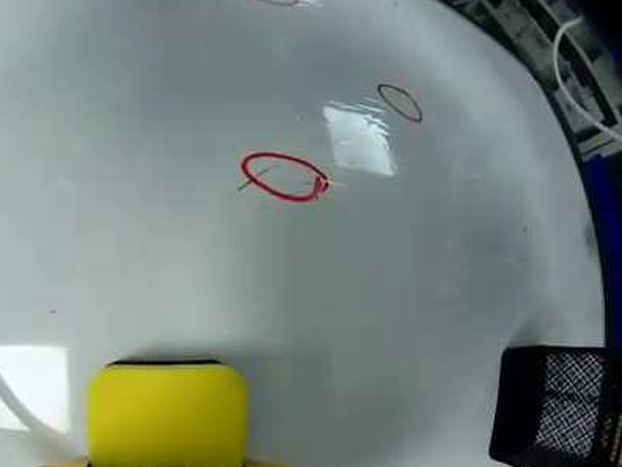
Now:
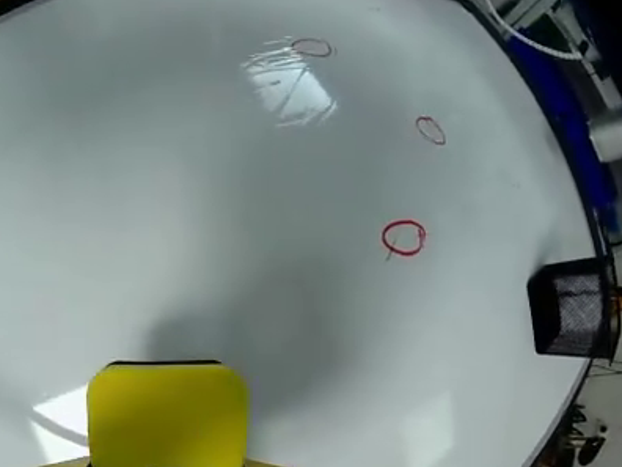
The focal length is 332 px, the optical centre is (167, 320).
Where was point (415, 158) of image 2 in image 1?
[353, 110]
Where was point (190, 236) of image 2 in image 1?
[12, 114]
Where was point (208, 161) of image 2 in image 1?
[70, 58]
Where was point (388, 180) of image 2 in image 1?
[289, 111]
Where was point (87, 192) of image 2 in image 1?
out of view
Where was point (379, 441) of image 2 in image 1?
hidden
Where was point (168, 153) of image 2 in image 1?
[43, 51]
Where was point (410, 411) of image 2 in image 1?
hidden
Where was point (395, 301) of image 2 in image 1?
[225, 241]
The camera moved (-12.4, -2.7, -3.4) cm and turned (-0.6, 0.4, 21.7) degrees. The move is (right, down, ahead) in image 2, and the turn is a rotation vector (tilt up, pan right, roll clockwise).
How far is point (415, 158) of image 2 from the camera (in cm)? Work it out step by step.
Match in image 1: (353, 110)
Lens distortion: too large to triangulate
Depth: about 16.1 cm
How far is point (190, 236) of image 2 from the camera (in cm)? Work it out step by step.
Match in image 1: (12, 114)
Lens distortion: too large to triangulate
Depth: about 16.3 cm
